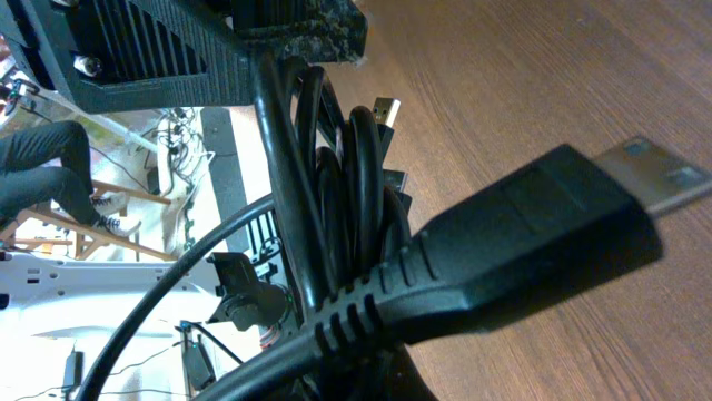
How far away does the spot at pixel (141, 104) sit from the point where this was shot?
approximately 11.8 centimeters
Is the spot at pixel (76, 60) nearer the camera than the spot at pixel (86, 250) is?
yes
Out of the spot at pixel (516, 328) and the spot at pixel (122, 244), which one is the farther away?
the spot at pixel (122, 244)
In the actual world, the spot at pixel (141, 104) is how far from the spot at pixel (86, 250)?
approximately 220.9 centimeters
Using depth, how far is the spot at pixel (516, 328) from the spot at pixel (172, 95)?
approximately 44.4 centimeters
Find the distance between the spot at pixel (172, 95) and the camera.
approximately 11.1 centimeters
